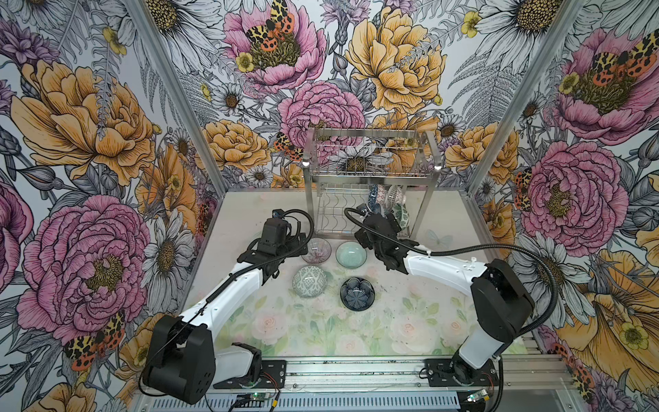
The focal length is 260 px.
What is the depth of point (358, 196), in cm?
115.2
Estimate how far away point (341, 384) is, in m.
0.745
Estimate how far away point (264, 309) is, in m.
0.876
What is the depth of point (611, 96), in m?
0.644
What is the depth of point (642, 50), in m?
0.579
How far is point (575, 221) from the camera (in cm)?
74.8
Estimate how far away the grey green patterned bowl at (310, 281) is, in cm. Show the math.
Real size ≈ 12.0 cm
Endpoints: (292, 281), (327, 281)
Size in the image = 327 - 292 = 35 px
Distance from the camera = focal length * real size / size in the image = 260 * 12.0 / 35 = 89.1 cm
